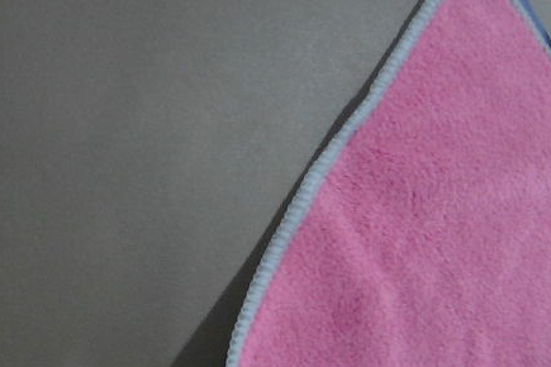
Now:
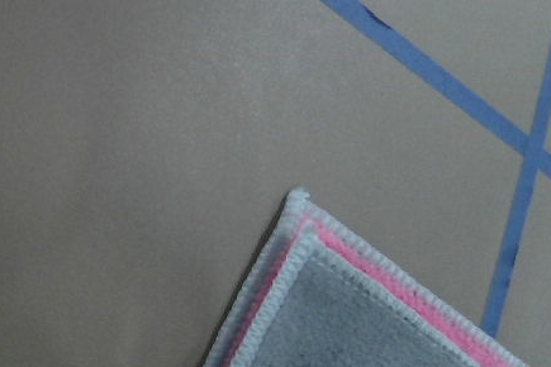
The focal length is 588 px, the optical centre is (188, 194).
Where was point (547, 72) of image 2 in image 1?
out of view
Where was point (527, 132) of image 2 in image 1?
out of view
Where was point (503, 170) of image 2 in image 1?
out of view
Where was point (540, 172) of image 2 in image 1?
out of view
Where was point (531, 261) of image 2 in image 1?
out of view
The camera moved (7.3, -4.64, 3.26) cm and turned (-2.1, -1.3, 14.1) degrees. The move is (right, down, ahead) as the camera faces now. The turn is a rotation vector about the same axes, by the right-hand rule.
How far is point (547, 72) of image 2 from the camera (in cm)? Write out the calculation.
In image 1: out of view, so can't triangulate
Depth by eye ≈ 26.2 cm
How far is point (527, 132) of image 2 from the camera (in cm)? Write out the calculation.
In image 1: out of view, so can't triangulate
Depth by eye ≈ 25.3 cm
